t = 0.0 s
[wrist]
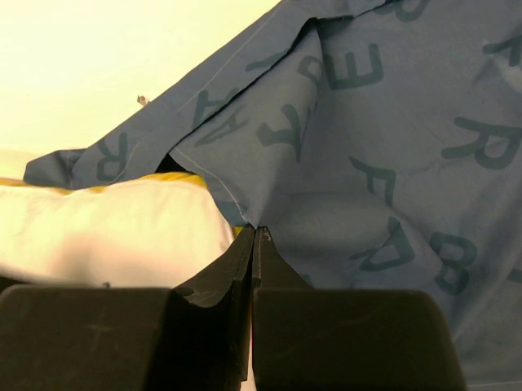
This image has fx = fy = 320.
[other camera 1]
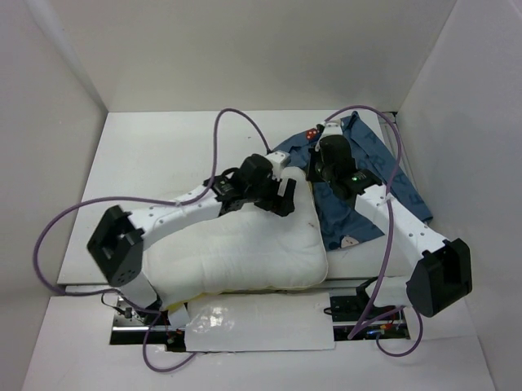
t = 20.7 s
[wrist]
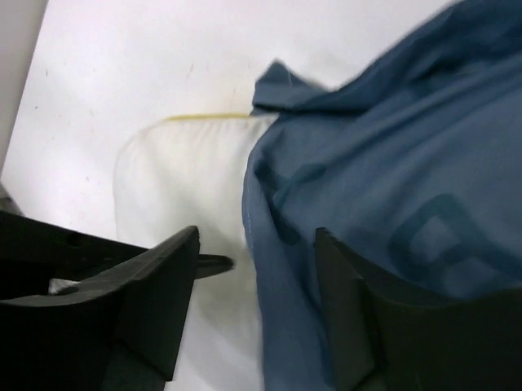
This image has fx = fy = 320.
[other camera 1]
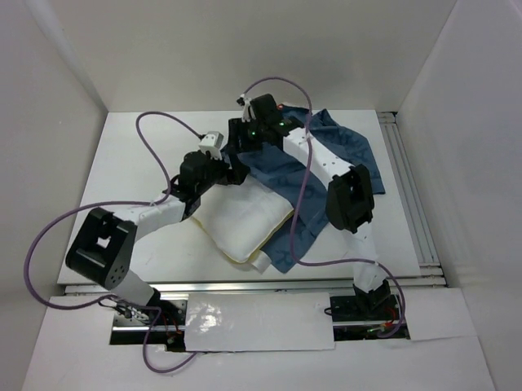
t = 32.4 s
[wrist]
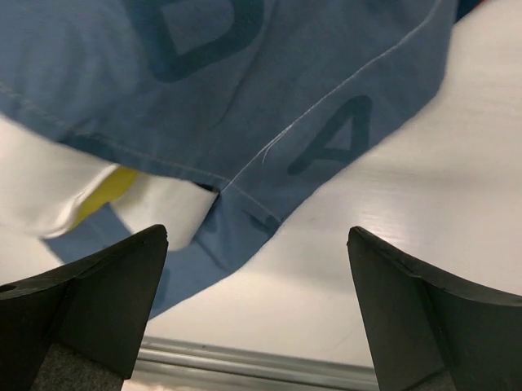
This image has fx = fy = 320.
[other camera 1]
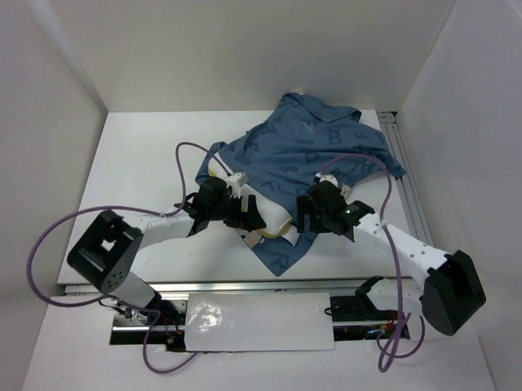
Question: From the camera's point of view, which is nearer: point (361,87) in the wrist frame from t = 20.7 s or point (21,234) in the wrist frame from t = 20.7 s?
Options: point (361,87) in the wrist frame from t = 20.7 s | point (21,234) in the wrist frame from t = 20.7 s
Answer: point (21,234) in the wrist frame from t = 20.7 s

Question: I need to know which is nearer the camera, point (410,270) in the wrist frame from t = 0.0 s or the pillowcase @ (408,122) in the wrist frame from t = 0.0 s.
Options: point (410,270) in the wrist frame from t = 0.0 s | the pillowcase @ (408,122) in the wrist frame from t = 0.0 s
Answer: point (410,270) in the wrist frame from t = 0.0 s

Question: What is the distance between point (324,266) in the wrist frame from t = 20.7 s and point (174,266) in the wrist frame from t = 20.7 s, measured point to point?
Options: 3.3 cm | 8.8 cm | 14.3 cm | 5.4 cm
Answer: 5.4 cm

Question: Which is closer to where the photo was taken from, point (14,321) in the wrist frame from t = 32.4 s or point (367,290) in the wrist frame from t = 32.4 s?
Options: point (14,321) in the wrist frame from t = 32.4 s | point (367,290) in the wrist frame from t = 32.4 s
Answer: point (14,321) in the wrist frame from t = 32.4 s

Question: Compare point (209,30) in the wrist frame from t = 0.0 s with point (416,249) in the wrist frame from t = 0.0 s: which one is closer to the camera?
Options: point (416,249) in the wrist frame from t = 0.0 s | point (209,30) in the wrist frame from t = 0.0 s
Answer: point (416,249) in the wrist frame from t = 0.0 s

